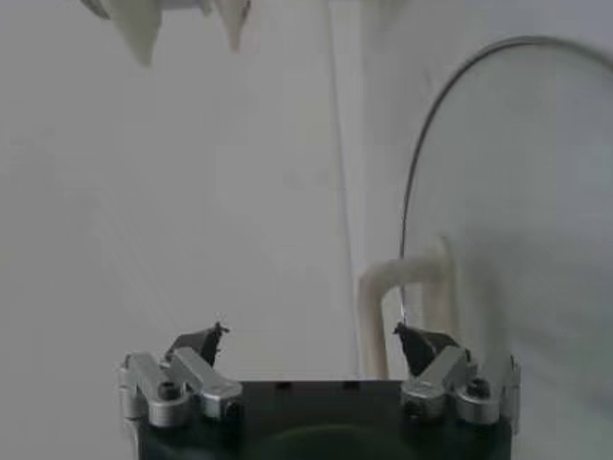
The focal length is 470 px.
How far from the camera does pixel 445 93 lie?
0.313 metres

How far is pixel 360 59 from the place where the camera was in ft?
1.715

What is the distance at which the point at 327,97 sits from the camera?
25.48 inches

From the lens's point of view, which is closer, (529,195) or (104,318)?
(529,195)

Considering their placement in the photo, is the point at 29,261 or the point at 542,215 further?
the point at 29,261

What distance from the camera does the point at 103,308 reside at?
0.556 m

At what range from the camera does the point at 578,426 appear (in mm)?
196

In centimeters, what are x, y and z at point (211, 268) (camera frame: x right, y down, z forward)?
(-12.1, 4.9, 58.8)

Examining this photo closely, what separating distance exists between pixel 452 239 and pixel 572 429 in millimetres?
139

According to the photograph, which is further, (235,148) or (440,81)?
(235,148)

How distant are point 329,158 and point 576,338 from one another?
1.539ft

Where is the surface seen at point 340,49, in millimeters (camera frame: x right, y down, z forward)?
(42, -230, 602)

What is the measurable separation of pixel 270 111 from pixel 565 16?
464mm

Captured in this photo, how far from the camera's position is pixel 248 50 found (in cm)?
62.7

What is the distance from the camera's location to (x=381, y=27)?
1.448 ft

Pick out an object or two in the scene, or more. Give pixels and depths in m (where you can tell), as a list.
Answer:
- cover (569, 249): 0.195 m
- handle (374, 305)

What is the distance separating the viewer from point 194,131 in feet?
1.963

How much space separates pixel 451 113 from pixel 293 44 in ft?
1.307
